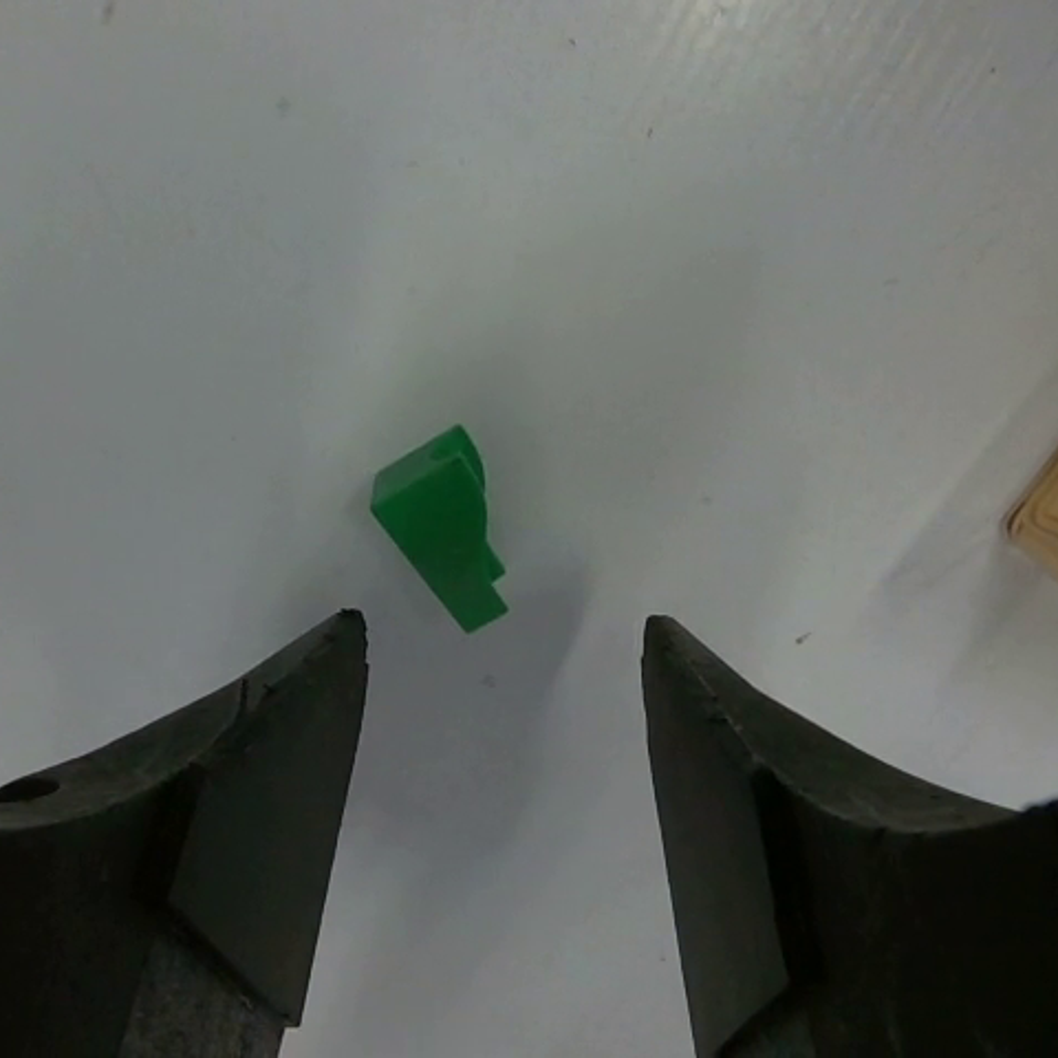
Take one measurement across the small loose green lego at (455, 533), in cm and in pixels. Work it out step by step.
Physical span ≈ 3.5 cm
Endpoints: (408, 452), (503, 614)
Apparent span = √((503 - 408)² + (614 - 452)²) = 188 px
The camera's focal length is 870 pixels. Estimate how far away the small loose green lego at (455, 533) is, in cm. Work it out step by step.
Distance from the camera = focal length · physical span / apparent span = 870 · 3.5 / 188 = 16.2 cm
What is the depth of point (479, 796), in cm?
20.6
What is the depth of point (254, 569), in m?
0.174
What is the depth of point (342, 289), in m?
0.150
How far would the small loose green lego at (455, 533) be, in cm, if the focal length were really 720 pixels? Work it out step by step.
Distance from the camera = focal length · physical span / apparent span = 720 · 3.5 / 188 = 13.4 cm
